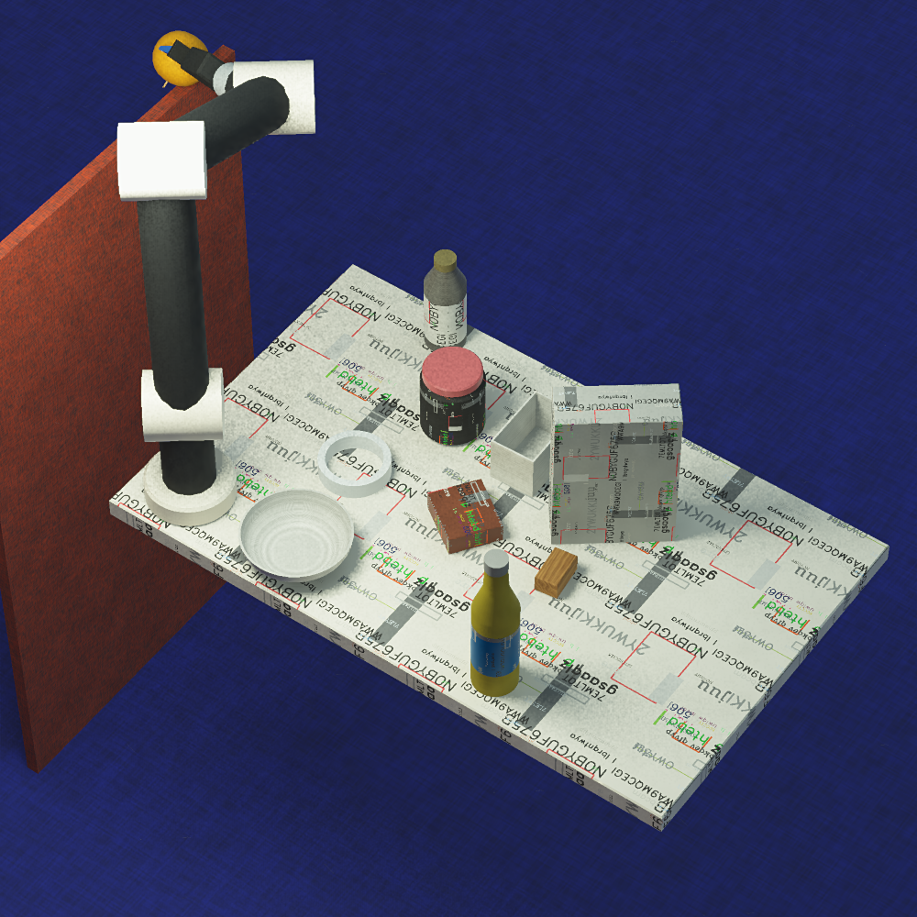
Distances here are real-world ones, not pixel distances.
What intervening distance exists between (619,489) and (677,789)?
1.326 ft

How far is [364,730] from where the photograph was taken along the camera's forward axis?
5.270 metres

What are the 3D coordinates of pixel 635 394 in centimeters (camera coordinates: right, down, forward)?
(21.8, -7.9, 439.7)

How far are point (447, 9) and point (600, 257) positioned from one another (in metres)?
0.661

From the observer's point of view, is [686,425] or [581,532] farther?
[686,425]

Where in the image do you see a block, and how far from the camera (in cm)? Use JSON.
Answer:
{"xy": [556, 572], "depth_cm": 447.4}

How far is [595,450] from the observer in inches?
173.40

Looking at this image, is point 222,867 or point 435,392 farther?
point 222,867

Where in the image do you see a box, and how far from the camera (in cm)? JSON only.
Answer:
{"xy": [614, 463], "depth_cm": 442.4}

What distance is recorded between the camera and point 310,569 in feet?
14.783

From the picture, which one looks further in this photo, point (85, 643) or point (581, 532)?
point (85, 643)

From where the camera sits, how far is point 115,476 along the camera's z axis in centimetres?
499.9

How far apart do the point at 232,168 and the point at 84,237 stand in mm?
322

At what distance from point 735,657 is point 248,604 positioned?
1205mm

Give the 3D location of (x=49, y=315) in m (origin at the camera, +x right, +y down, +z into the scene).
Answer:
(-0.533, -0.186, 4.646)

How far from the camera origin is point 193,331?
14.207 feet

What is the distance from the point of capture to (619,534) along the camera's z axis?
4527 millimetres

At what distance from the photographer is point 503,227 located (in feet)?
19.537

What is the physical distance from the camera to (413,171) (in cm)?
604.2
